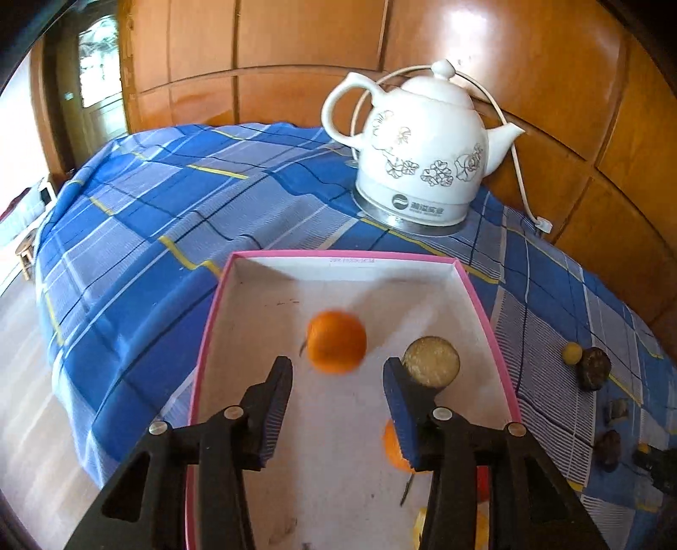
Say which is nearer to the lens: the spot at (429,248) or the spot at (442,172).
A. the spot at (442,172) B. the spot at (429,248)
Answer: A.
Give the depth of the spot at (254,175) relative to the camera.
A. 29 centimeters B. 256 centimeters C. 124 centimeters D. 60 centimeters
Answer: A.
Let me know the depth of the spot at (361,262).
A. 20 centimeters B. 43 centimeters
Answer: A.
